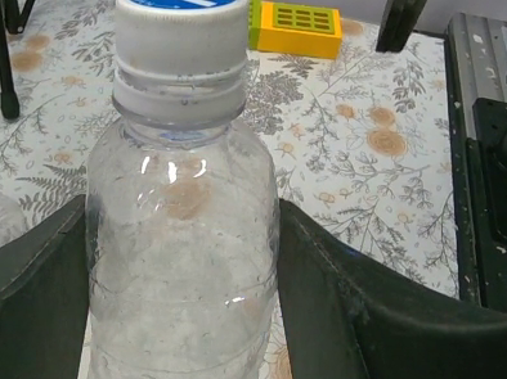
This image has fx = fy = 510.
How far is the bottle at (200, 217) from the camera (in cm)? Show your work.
True size ≈ 4.8 cm
Edge pixels: (88, 217), (278, 217)
Size in the image = 278 - 88 = 190 px
Depth = focal length · true size / size in the image = 510 · 4.8 / 190 = 12.9 cm
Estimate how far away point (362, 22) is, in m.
0.677
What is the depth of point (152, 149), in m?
0.116
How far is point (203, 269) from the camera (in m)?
0.119
